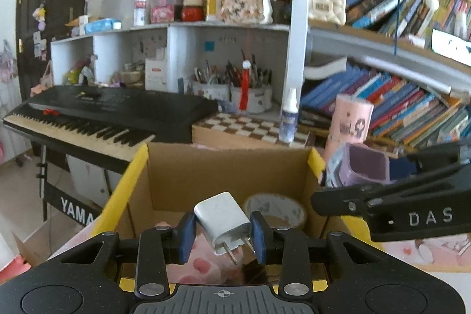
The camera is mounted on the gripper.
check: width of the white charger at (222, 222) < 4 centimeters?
Yes.
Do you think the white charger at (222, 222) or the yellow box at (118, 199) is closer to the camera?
The white charger is nearer.
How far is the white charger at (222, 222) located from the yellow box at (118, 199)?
About 13.1 centimeters.
